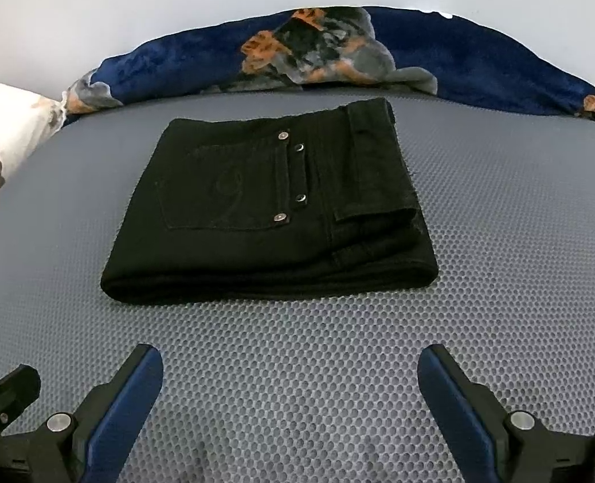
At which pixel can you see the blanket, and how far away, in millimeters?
[465, 63], 405 millimeters

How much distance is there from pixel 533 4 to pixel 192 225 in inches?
23.76

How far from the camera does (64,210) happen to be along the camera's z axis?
361 millimetres

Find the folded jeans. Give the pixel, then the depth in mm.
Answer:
(270,201), 275 mm

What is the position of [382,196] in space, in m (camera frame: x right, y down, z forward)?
(0.057, -0.031, 0.232)

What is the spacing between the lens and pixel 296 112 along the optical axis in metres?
0.452

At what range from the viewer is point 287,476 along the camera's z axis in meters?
0.167

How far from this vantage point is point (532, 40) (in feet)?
1.372

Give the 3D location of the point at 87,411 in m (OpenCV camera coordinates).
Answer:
(-0.054, 0.043, 0.071)

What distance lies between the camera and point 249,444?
181mm

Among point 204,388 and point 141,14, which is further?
point 141,14

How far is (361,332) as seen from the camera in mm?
227

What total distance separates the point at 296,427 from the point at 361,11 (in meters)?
0.508

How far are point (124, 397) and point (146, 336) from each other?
0.172 m

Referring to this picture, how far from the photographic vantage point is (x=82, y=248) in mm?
310

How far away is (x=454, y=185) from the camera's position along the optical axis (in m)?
0.322

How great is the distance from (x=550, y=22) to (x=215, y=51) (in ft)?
1.804

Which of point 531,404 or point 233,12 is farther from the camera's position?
point 233,12

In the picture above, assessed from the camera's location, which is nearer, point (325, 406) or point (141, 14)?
point (325, 406)
